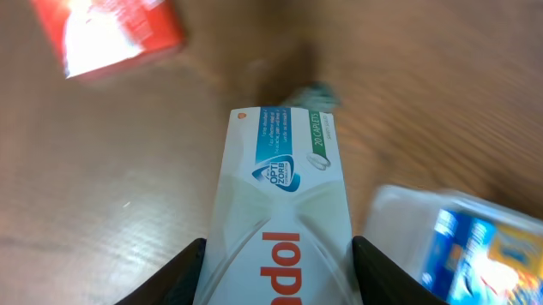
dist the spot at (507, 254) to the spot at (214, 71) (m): 0.359
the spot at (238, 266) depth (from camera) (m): 0.078
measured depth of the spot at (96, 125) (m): 0.240
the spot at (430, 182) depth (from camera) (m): 0.326
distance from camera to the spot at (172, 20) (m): 0.225
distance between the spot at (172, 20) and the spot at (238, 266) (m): 0.214
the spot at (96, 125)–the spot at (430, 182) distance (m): 0.354
